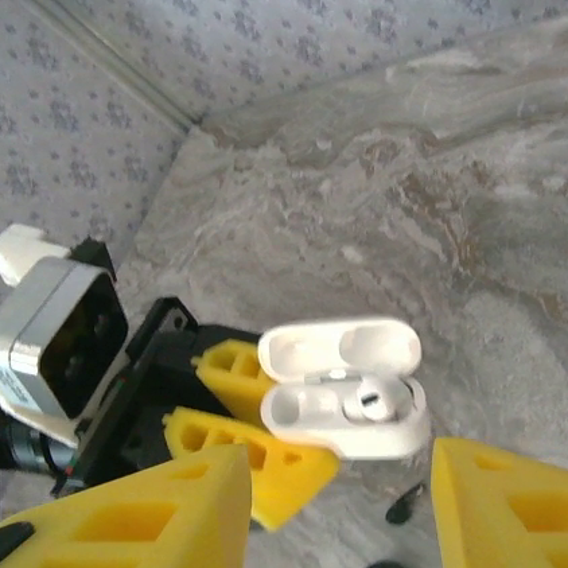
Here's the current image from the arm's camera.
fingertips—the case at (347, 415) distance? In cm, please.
8.9 centimeters
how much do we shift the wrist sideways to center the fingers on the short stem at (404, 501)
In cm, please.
4.6 centimeters to the right
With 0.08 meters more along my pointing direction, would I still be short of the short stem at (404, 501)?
Yes
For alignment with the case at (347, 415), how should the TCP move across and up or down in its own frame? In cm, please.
0.3 centimeters to the right; 5.2 centimeters down
